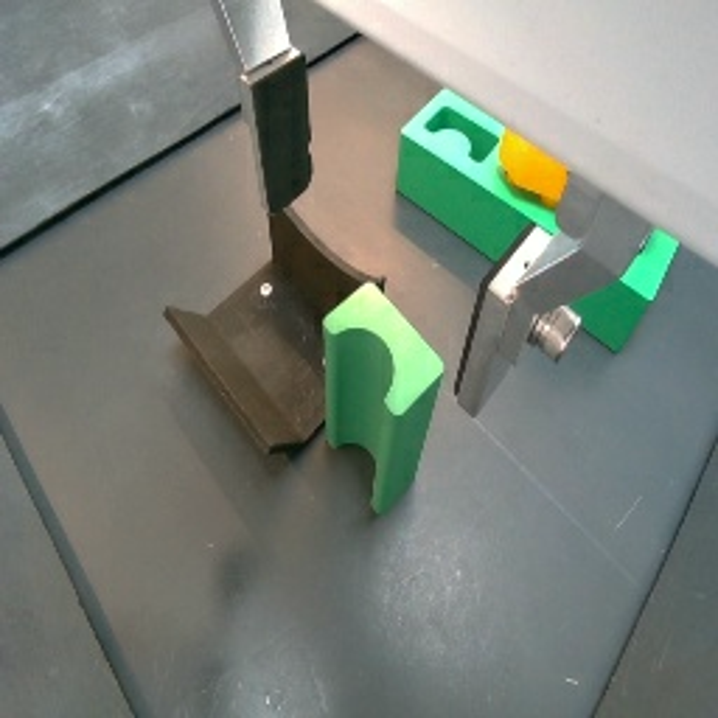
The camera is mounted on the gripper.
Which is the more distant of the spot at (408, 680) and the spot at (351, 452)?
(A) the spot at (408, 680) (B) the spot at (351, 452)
(B)
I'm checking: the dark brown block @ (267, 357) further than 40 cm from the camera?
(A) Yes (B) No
(B)
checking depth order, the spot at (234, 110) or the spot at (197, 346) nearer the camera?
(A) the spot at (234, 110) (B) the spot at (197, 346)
(B)
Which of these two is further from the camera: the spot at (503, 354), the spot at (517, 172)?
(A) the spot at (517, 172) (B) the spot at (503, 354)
(A)
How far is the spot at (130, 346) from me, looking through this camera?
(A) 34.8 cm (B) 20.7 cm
(A)
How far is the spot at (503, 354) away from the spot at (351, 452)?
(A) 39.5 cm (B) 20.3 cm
(B)
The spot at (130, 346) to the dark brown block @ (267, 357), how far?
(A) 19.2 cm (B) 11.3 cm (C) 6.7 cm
(B)
